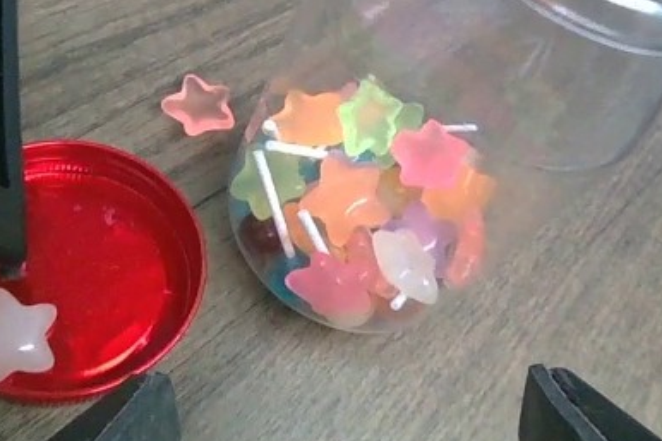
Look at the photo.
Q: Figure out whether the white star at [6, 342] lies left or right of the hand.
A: left
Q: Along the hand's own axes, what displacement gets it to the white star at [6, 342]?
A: 7.5 cm to the left / 2.4 cm down / 4.4 cm forward
